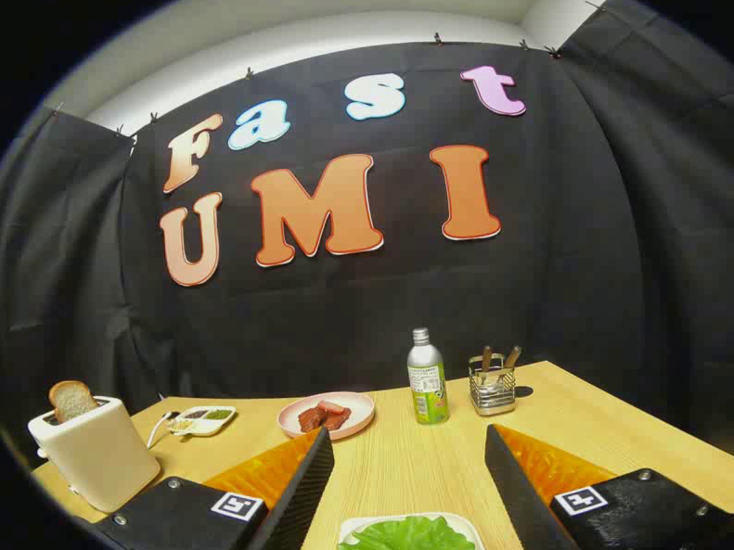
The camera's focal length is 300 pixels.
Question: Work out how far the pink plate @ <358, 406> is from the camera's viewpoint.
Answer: ~0.576 meters

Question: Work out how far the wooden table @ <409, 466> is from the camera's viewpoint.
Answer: ~0.343 meters

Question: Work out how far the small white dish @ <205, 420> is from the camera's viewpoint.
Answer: ~0.531 meters

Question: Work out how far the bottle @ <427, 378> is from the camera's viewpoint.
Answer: ~0.470 meters

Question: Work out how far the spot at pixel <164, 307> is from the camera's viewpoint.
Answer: ~0.939 meters

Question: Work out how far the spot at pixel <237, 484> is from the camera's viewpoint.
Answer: ~0.076 meters

